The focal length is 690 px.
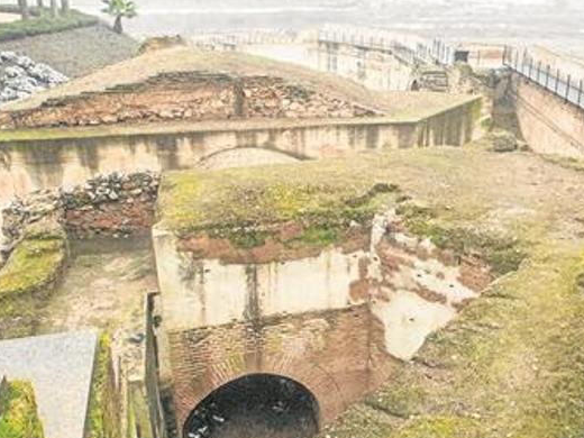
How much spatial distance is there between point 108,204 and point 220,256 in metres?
3.79

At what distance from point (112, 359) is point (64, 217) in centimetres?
673

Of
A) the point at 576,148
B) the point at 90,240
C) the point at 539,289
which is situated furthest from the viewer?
the point at 576,148

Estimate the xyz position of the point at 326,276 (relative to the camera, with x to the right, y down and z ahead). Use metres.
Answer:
(0.49, 0.82, 9.76)

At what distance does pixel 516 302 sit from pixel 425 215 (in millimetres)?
2791

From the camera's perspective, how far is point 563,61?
86.0ft

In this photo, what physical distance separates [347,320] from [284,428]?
2.15 metres

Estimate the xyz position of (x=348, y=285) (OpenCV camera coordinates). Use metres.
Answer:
(0.82, 0.96, 9.88)

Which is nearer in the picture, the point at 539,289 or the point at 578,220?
the point at 539,289

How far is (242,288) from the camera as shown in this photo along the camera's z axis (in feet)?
31.4

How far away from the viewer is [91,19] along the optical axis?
4316 centimetres

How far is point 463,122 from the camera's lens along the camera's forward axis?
55.6ft

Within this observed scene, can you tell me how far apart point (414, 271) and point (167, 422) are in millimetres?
3939

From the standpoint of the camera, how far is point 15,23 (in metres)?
34.4

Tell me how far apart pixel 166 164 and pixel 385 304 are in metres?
5.65

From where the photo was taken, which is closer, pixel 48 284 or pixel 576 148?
pixel 48 284

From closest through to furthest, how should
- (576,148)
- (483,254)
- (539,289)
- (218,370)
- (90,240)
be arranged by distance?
(539,289) → (483,254) → (218,370) → (90,240) → (576,148)

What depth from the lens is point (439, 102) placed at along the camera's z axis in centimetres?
1704

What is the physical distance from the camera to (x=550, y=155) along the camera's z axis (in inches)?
472

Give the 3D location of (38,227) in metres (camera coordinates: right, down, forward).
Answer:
(-3.79, 0.13, 10.88)

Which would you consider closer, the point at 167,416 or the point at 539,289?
the point at 539,289

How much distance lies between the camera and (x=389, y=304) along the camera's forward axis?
383 inches

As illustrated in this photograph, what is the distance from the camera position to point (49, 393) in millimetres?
4517
